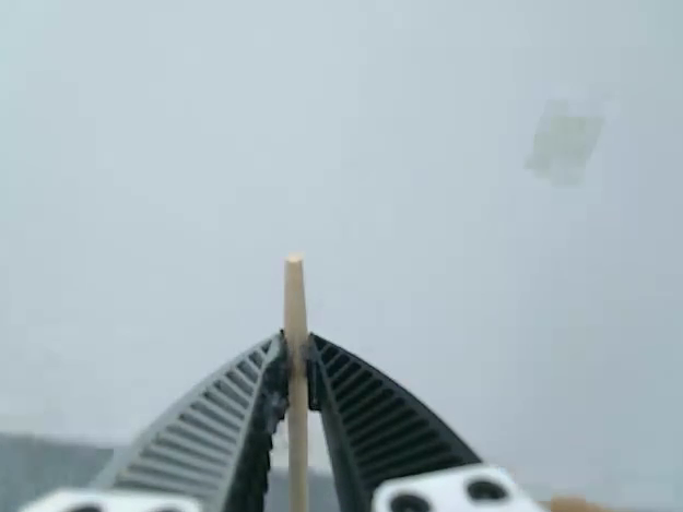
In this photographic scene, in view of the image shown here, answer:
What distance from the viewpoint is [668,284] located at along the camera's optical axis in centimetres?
46.2

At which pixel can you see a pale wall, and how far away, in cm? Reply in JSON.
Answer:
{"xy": [155, 127], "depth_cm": 39.7}

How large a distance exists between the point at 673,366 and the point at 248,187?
17.70 inches

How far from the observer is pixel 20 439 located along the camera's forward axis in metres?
0.464

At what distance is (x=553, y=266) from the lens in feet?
1.489

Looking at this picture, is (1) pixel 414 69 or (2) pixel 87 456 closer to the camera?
(1) pixel 414 69

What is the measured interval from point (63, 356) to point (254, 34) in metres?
0.334

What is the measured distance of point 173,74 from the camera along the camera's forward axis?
0.385 metres

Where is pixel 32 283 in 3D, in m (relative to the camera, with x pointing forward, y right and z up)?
(0.434, -0.271, -0.024)

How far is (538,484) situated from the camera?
538mm

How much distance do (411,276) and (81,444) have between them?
352 mm

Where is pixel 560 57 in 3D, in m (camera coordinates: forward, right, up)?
(0.393, 0.173, 0.157)

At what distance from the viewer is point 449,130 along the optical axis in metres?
0.409

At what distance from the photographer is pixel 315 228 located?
0.433 meters

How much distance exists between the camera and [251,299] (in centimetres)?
45.2

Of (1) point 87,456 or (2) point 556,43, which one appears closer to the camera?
(2) point 556,43

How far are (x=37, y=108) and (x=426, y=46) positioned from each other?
0.308 metres
